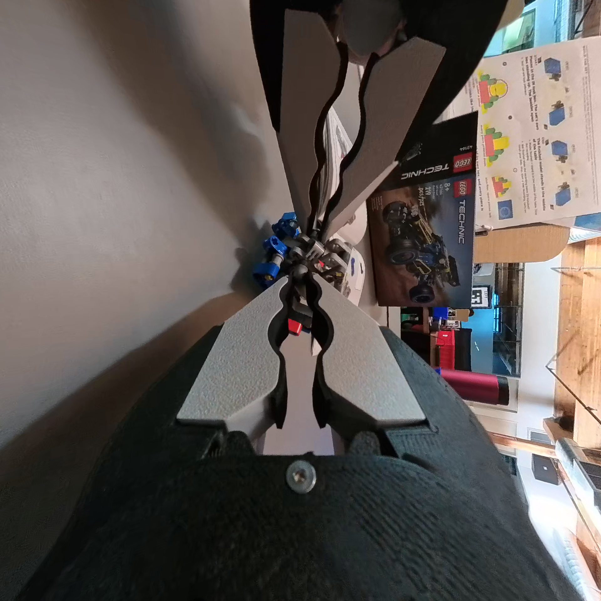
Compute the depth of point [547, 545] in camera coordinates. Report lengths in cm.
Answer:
approximately 494.3cm
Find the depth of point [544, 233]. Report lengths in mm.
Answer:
approximately 436mm
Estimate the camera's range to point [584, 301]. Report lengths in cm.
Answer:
approximately 483.6cm
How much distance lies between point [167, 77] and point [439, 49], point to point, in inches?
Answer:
approximately 4.6in
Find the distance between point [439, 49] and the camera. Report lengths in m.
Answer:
approximately 0.096m
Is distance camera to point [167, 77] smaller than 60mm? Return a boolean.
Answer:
false
